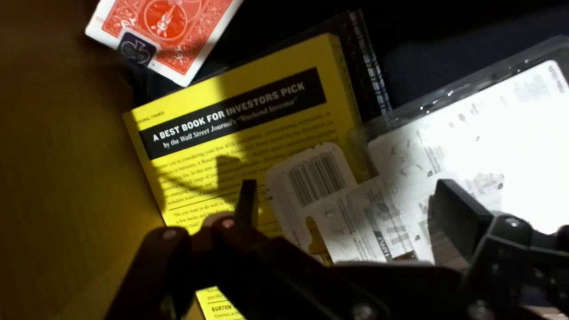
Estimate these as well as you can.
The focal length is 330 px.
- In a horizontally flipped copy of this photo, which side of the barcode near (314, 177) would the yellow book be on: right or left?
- Right.
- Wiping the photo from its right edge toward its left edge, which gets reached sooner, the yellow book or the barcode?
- The barcode.
